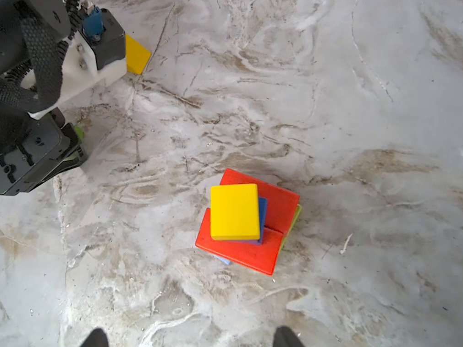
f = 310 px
Operator: Suppose a calibration error shifted a marker from the yellow cube at (235, 225) to the yellow wedge block at (138, 55). In which direction is the shift, left or right?
Robot: left
Operator: In image coordinates where y increases downward, which object has the bigger y value: the yellow cube at (235, 225) or the yellow wedge block at (138, 55)?
Robot: the yellow cube
Operator: Were both items moved onto the same ray from the camera without changing their distances, which would be the occluder, the yellow wedge block at (138, 55) or the yellow cube at (235, 225)?
Robot: the yellow cube
Operator: When pixel columns are numbered from the right, which object has the smaller column index, the yellow cube at (235, 225) or the yellow wedge block at (138, 55)?
Robot: the yellow cube
